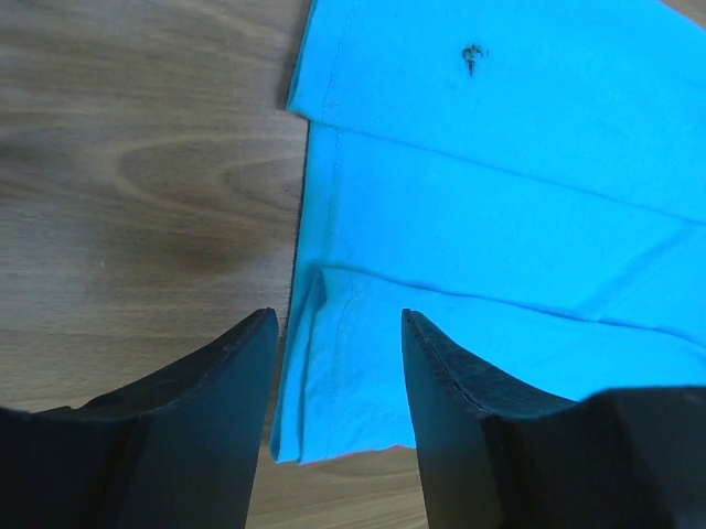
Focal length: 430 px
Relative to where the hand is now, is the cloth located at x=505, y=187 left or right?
Right

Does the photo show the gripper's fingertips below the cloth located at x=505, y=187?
Yes

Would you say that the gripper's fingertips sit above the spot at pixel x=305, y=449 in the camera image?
Yes

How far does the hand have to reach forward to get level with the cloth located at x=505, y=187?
0.082 m

